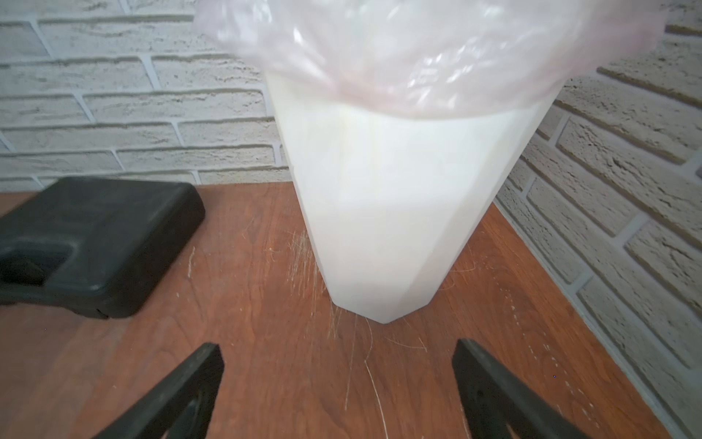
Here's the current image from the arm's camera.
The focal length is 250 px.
fingertips → the black case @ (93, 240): 37 cm
